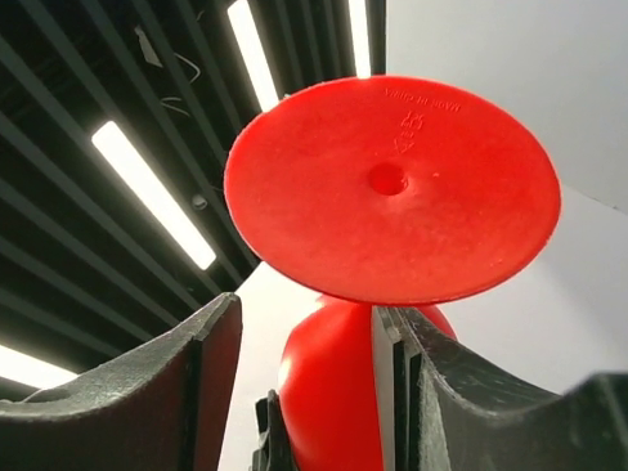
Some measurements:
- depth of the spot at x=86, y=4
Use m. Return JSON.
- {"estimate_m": 1.84}
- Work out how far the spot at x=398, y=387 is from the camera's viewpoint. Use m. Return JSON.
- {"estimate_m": 0.09}
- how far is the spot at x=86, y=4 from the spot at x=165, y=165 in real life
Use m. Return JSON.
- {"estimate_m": 0.93}
